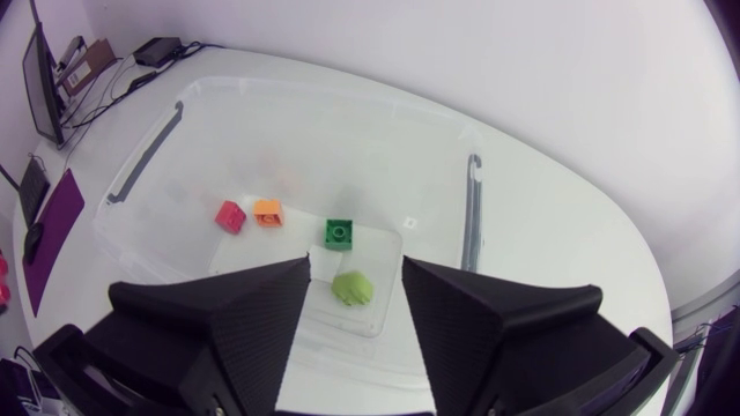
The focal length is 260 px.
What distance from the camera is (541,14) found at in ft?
0.816

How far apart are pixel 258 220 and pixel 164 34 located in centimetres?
96.6

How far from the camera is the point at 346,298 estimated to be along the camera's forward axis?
265 mm

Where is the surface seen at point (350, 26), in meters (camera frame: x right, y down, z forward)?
(-0.017, -0.328, 0.435)

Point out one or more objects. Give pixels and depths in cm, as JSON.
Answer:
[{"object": "pink brick", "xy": [229, 216], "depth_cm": 29.4}, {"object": "container", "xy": [346, 104], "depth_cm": 20.5}, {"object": "lime brick", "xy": [352, 287], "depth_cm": 26.0}]

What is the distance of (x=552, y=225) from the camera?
339 mm

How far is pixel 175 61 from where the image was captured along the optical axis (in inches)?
23.39

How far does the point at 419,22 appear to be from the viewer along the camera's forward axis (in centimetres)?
37.1

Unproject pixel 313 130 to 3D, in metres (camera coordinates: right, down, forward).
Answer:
(-0.042, -0.059, 0.233)

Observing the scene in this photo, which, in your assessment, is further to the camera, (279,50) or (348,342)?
(279,50)

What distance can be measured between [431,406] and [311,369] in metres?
0.142

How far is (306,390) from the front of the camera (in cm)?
22.3

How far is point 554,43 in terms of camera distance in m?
0.272

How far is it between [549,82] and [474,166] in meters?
0.328

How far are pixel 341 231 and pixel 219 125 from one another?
18.7 cm

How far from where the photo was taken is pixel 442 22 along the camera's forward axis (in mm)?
352

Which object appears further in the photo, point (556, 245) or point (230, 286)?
point (556, 245)

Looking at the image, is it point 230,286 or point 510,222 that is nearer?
point 230,286
